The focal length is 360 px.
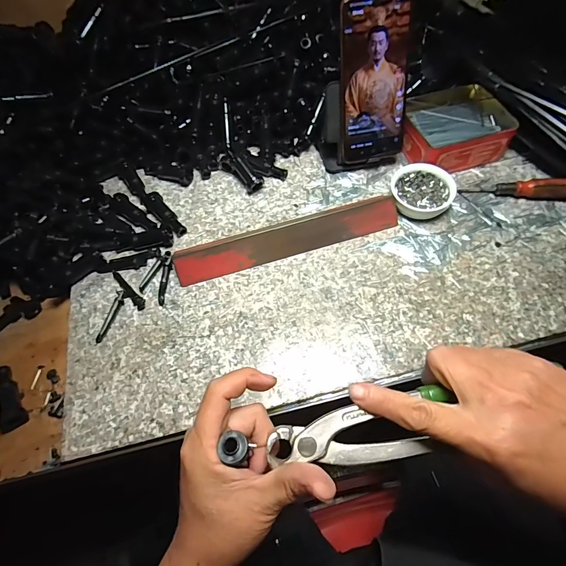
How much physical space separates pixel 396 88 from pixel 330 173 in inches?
4.79

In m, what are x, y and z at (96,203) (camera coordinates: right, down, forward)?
(-0.232, -0.098, 0.449)

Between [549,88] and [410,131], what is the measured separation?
0.522 feet

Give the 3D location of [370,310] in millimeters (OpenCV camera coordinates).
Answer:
(91, 29, 378)

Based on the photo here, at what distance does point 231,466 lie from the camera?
0.699ft

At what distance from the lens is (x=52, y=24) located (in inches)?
21.20

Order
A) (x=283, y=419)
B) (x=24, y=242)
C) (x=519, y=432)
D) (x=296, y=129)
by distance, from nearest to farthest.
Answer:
(x=519, y=432)
(x=283, y=419)
(x=24, y=242)
(x=296, y=129)

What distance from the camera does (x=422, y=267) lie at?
0.400 m

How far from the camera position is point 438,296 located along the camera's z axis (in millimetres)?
383

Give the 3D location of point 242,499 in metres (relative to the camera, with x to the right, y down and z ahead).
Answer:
(-0.024, 0.126, 0.210)

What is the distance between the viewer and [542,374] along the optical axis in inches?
8.19

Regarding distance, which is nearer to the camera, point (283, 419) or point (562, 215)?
point (283, 419)

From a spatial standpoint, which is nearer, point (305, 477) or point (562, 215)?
point (305, 477)

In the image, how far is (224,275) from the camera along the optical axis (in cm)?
41.2

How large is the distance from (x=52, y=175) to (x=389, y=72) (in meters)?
0.427

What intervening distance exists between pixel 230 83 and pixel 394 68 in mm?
210

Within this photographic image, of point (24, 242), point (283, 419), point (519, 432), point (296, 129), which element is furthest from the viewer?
point (296, 129)

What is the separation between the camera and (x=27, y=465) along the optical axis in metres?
0.341

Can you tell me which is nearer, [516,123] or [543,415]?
[543,415]

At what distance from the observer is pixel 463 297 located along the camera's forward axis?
381 mm

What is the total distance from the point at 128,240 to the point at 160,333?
0.123m

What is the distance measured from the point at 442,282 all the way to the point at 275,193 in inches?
9.00

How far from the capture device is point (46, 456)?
346 millimetres
